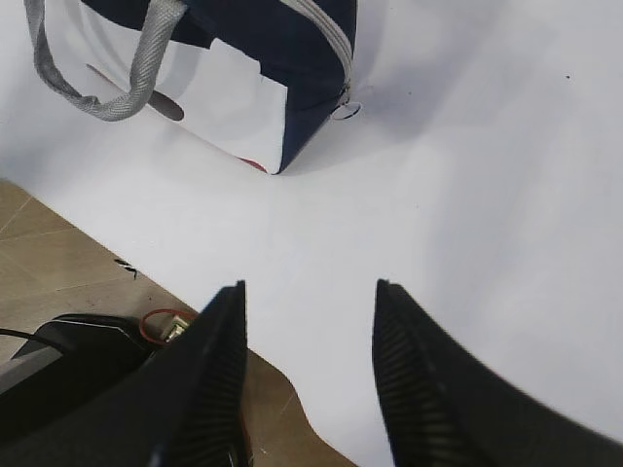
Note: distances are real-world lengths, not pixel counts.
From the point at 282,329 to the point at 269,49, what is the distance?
0.240m

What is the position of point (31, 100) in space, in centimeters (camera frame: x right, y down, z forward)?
(-27.7, -11.3, 47.3)

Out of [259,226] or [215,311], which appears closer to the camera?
[215,311]

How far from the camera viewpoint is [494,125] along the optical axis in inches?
19.14

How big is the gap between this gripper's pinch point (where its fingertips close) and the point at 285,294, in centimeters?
31.7

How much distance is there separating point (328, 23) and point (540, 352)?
333 millimetres

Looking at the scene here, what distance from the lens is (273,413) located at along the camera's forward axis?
1120 mm

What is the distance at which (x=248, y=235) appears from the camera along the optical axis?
0.447 m

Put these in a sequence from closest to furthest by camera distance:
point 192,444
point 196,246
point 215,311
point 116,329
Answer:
point 192,444 < point 215,311 < point 196,246 < point 116,329

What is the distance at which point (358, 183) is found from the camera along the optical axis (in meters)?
0.465

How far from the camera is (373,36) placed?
510mm

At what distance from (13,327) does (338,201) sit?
1.025 meters

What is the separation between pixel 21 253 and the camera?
1.170m

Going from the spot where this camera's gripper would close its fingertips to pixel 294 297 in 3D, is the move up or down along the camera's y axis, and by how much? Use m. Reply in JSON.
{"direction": "down", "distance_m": 0.049}

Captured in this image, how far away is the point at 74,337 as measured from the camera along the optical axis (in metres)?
1.003

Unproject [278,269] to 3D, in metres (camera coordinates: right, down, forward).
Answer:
(-0.032, 0.049, 0.439)

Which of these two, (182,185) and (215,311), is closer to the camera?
(215,311)

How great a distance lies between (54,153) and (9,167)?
0.140 feet

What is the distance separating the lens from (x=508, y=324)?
1.422ft

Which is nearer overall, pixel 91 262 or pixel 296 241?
pixel 296 241

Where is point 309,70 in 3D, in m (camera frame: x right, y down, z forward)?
(-0.003, -0.100, 0.328)

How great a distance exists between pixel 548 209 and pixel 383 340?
415 millimetres

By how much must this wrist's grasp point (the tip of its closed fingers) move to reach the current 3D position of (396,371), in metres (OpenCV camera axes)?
(0.018, 0.006, -0.023)

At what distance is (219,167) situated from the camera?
46.4 cm

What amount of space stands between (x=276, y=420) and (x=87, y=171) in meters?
0.850

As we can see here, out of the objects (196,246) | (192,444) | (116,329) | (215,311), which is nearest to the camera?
(192,444)

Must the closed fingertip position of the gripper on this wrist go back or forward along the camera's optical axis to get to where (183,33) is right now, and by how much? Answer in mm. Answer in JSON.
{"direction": "forward", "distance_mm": 222}
